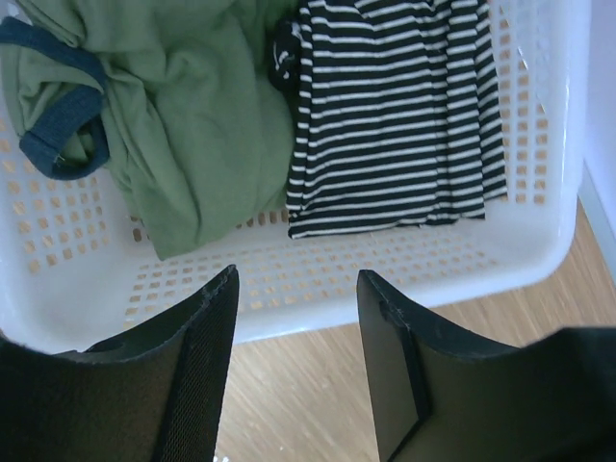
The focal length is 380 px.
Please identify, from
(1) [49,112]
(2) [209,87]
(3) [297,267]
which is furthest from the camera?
(3) [297,267]

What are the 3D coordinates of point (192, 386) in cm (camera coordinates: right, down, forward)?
(-2.7, 3.6, 8.8)

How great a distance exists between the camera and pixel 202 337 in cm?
9.7

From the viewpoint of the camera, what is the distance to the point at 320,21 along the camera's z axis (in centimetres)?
23.5

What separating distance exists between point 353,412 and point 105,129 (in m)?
0.32

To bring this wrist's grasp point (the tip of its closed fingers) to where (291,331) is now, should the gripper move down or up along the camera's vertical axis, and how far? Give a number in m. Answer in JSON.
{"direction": "down", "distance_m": 0.039}

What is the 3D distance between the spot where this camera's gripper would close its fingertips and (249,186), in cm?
11.4

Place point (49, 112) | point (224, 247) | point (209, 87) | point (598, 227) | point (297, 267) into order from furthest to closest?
1. point (598, 227)
2. point (224, 247)
3. point (297, 267)
4. point (209, 87)
5. point (49, 112)

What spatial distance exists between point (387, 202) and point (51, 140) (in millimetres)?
219

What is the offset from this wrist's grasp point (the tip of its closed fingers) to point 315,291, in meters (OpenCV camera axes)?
(0.007, 0.018, 0.090)

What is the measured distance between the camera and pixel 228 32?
22.9 centimetres

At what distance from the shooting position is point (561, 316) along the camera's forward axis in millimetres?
405

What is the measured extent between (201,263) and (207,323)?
17.3 cm

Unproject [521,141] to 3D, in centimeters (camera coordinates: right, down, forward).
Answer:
(15.4, -6.6, 27.1)

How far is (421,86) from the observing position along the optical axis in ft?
0.91

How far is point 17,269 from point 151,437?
16.8 centimetres

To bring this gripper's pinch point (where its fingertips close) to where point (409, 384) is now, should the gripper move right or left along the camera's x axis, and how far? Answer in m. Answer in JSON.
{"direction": "right", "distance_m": 0.025}

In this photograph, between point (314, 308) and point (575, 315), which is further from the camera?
point (575, 315)

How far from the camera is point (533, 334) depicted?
1.311 ft

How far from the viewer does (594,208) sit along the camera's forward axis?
15.36 inches

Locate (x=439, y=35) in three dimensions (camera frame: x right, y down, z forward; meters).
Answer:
(0.097, -0.147, 0.277)

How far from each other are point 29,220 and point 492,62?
316 mm

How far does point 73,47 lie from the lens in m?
0.20

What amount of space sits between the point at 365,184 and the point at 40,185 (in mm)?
207

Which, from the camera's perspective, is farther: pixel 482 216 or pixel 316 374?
pixel 316 374

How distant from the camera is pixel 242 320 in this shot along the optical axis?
215mm
